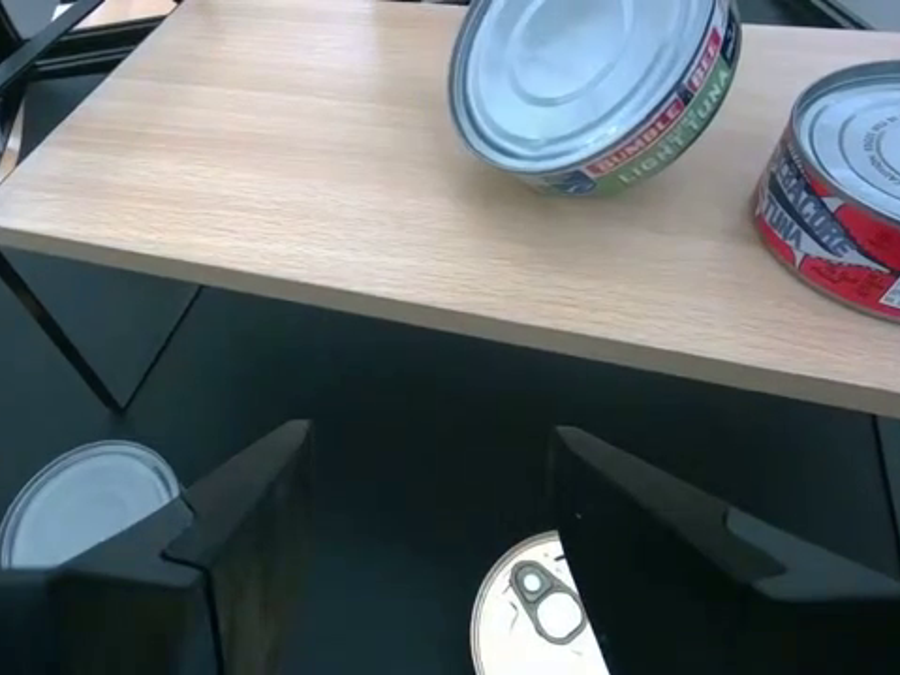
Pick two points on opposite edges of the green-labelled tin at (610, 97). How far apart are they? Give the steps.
Actual size ~ 8.5 cm
Edges: (448, 97), (724, 97)
Apparent size = 724 - 448 = 276 px
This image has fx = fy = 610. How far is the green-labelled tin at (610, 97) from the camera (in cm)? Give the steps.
Distance = focal length * actual size / apparent size = 610 * 8.5 / 276 = 18.8 cm
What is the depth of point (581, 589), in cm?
9.2
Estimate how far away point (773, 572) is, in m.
0.058
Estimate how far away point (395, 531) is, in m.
0.298
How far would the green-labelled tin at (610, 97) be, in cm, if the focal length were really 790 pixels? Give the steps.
Distance = focal length * actual size / apparent size = 790 * 8.5 / 276 = 24.3 cm
